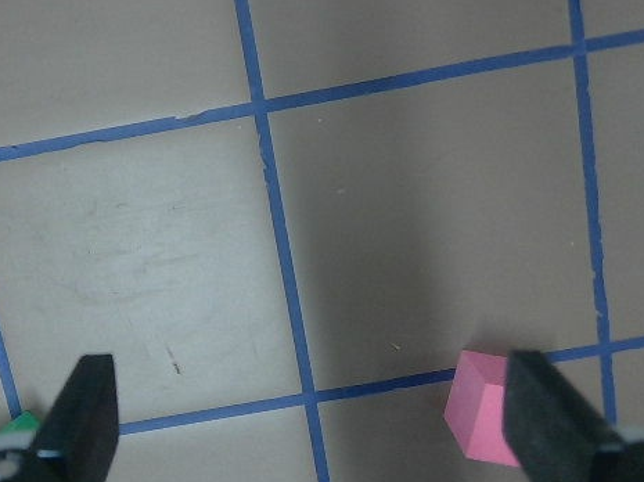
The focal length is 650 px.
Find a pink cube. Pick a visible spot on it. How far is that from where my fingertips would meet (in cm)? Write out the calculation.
Where the fingertips would meet: pixel (309, 364), depth ≈ 15.9 cm
Pink cube: pixel (485, 412), depth ≈ 45.5 cm
Forward = object depth − fingertip depth = 45.5 − 15.9 = 29.6 cm
Right of the fingertips ≈ 14.5 cm
Down from the fingertips ≈ 10.5 cm
Distance = √(forward² + right² + down²) = √(29.6² + 14.5² + 10.5²) = 34.6 cm
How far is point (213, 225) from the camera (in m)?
0.496
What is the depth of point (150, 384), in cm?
52.1
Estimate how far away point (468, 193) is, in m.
0.490
